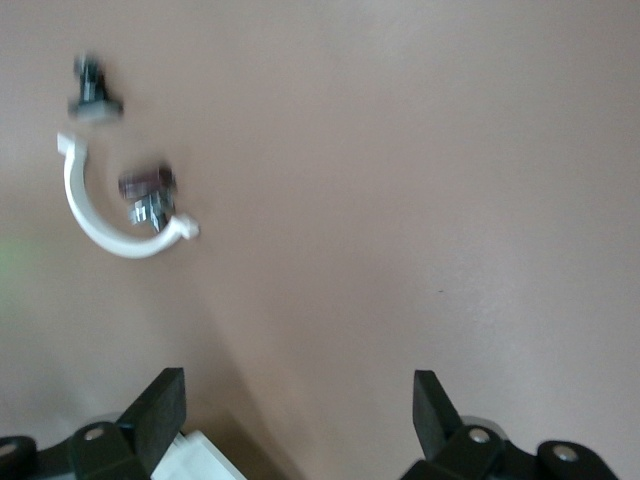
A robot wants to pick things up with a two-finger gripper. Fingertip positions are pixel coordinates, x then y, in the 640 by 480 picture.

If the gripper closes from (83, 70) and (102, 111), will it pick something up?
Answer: No

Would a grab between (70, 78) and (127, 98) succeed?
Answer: No

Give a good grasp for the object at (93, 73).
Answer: [[74, 56], [110, 124]]

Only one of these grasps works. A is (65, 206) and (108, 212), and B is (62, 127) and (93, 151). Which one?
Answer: A

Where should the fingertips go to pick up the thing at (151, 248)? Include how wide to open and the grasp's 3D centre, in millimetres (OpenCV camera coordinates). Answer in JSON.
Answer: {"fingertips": [[103, 251], [119, 223]], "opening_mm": 53, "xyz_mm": [-282, -9, 514]}

